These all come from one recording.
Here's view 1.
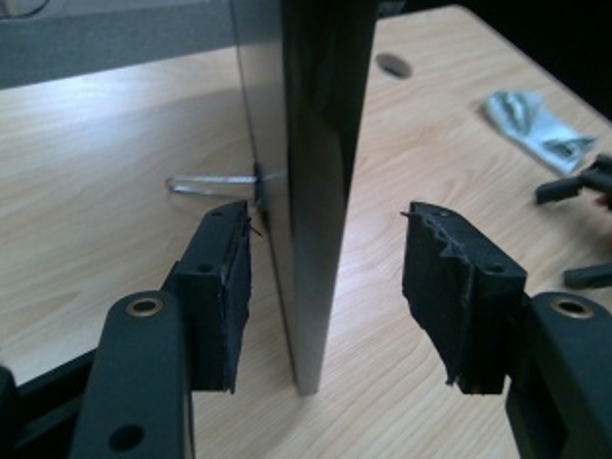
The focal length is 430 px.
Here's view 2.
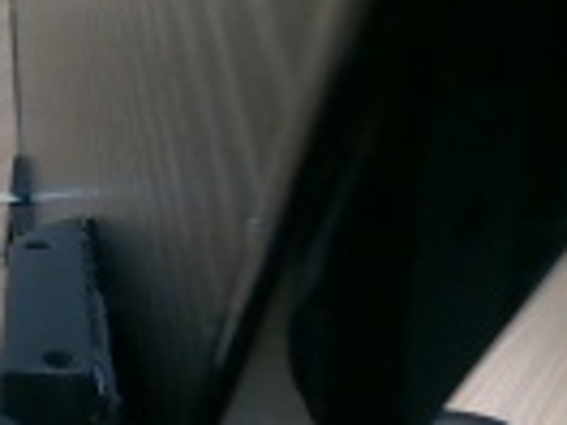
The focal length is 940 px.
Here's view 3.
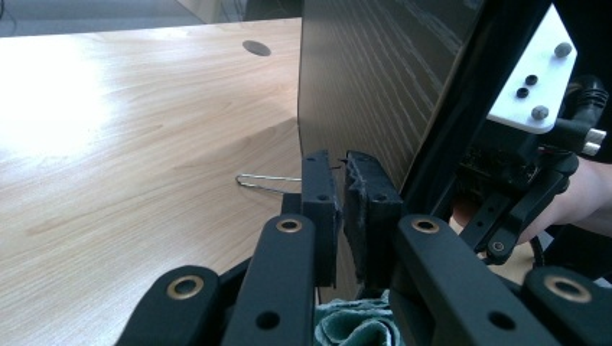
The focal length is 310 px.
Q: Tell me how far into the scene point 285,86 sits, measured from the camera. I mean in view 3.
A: Roughly 47.7 cm
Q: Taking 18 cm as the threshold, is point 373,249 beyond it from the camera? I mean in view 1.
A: Yes
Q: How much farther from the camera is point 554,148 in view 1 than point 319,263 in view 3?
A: 41.0 cm
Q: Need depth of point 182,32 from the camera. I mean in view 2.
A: Roughly 7.0 cm
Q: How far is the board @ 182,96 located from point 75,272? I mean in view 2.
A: Roughly 3.5 cm
